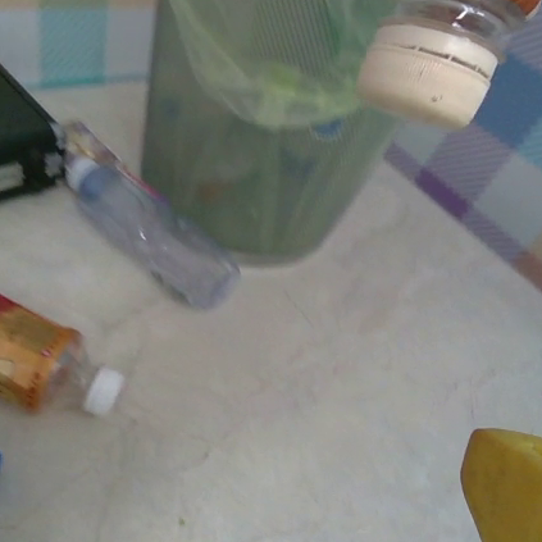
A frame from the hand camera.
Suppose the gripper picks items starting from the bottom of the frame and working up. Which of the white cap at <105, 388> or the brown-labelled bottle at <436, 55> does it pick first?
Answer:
the white cap
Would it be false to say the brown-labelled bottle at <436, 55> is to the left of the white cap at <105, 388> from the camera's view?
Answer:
yes
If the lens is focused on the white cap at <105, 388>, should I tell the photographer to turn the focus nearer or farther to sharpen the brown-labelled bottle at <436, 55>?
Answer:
nearer
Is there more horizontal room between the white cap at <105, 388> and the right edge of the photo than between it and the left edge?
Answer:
yes
